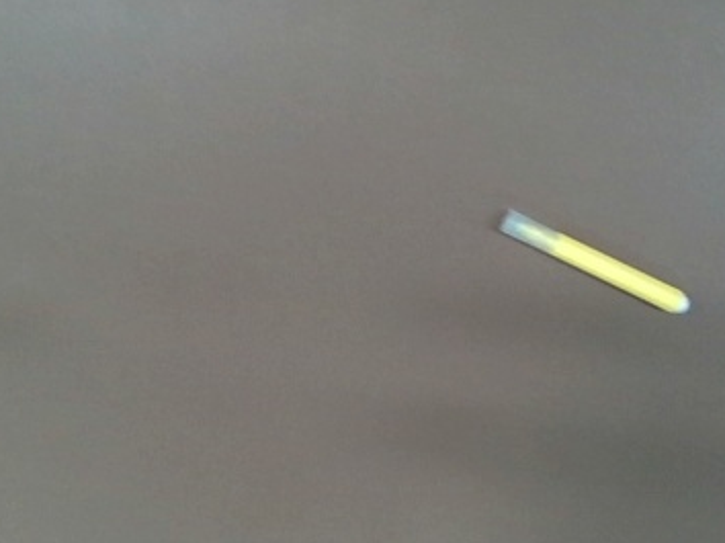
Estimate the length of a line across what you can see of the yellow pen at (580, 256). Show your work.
True size ~ 13.9 cm
Edge pixels: (501, 219), (689, 308)
Size in pixels = sqrt((689 - 501)**2 + (308 - 219)**2) = 208 px
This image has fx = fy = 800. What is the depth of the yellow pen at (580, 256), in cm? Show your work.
Distance from the camera = focal length * true size / size in pixels = 800 * 13.9 / 208 = 53.5 cm
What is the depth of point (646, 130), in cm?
50.3
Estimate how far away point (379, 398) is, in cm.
55.7
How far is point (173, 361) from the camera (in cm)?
56.1
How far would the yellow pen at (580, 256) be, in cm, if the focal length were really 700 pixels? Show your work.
Distance from the camera = focal length * true size / size in pixels = 700 * 13.9 / 208 = 46.8 cm
